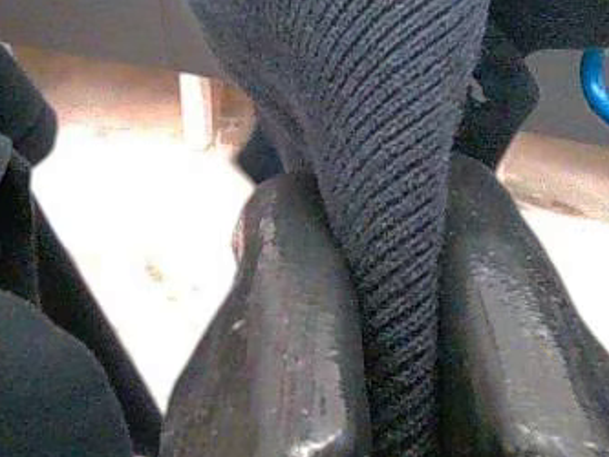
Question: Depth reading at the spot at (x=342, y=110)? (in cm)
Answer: roughly 6.9 centimeters

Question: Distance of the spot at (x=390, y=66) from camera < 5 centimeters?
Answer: no

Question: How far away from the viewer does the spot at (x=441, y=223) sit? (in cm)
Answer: roughly 6.8 centimeters

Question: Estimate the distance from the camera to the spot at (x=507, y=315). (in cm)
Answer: roughly 6.1 centimeters

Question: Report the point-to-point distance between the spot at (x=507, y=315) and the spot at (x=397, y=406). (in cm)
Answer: roughly 1.3 centimeters

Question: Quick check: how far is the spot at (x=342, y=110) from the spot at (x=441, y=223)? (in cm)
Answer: roughly 1.4 centimeters

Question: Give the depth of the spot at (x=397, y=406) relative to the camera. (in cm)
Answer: roughly 6.5 centimeters

